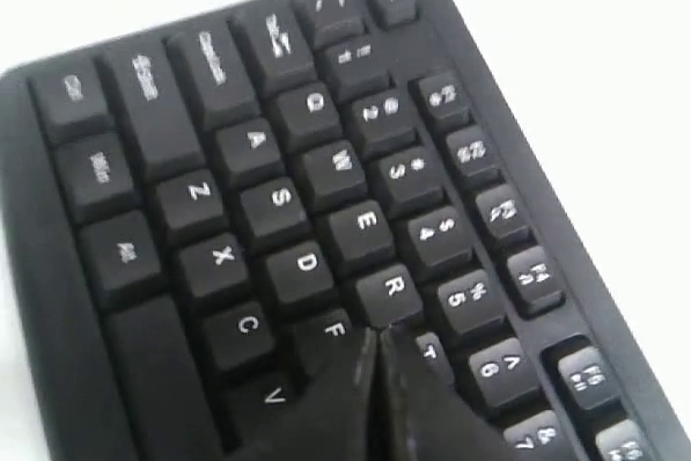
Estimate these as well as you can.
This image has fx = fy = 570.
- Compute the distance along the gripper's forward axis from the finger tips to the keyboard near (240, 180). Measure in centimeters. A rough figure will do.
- 5 cm
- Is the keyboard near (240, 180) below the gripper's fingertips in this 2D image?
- No
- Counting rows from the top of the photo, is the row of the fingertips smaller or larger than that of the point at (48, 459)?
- Smaller
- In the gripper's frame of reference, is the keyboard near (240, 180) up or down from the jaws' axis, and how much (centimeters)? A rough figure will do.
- 4 cm up
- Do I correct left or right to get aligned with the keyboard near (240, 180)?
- Left
